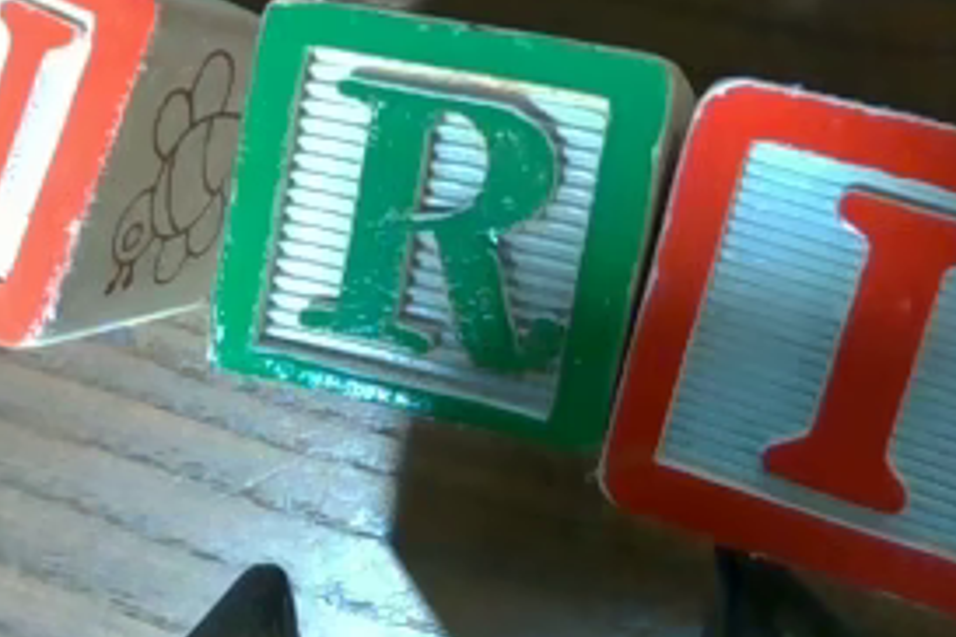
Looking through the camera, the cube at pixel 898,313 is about 0.073 metres away.
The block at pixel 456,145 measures 0.030 metres across.
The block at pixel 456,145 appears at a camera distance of 0.080 metres.
